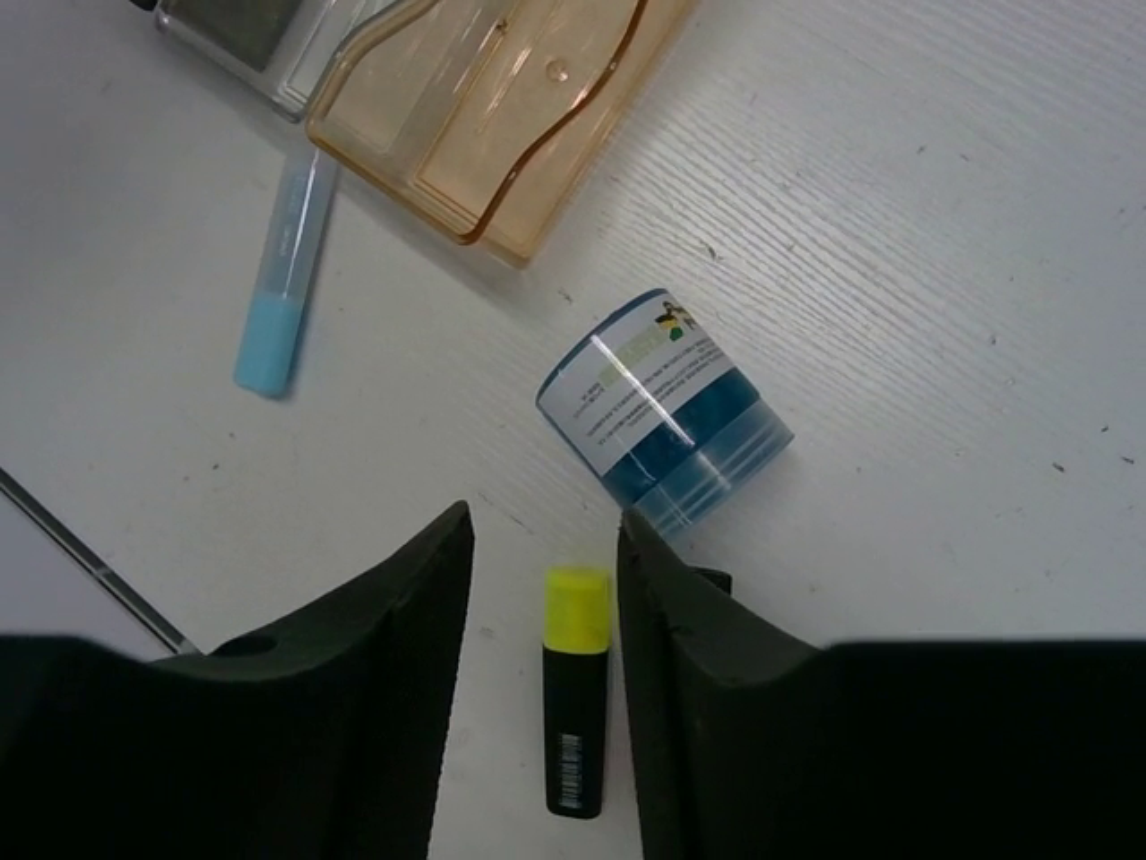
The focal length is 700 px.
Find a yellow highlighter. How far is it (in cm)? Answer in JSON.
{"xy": [575, 663], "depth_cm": 28.6}
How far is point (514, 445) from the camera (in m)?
0.30
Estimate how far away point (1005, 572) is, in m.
0.26
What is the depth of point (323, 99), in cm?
25.0
